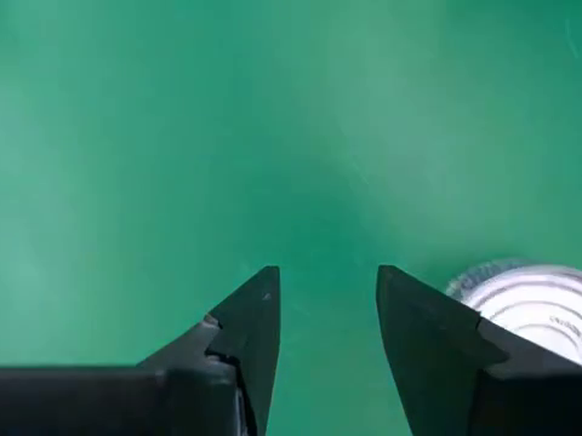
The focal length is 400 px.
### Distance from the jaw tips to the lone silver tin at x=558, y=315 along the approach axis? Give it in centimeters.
4.6 cm

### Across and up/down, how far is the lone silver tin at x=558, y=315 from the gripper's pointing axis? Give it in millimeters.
104 mm to the right, 42 mm down

